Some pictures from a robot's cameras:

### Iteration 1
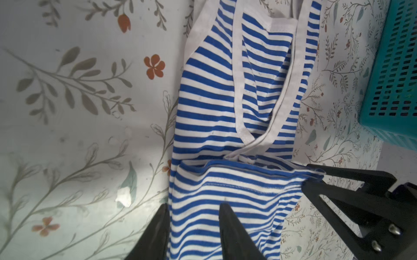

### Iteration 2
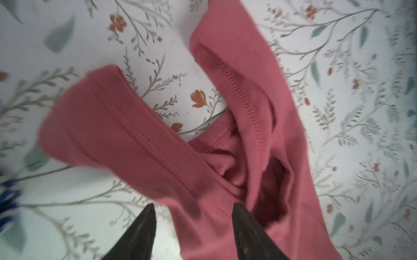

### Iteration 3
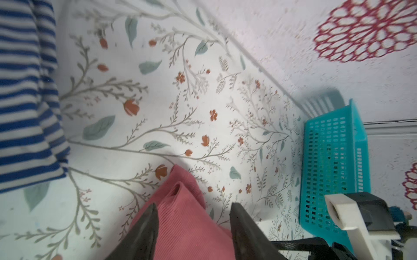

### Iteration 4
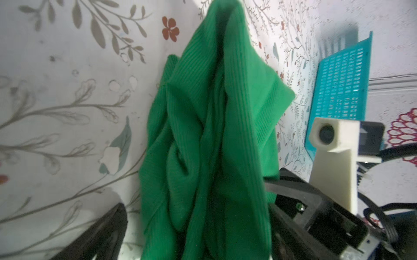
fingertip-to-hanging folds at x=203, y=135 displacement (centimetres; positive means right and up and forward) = +0, +4, +2
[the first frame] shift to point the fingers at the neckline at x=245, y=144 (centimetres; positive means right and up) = +5, +1
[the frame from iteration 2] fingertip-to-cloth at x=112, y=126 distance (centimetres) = 8
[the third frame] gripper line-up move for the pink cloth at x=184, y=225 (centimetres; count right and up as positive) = -1, -4
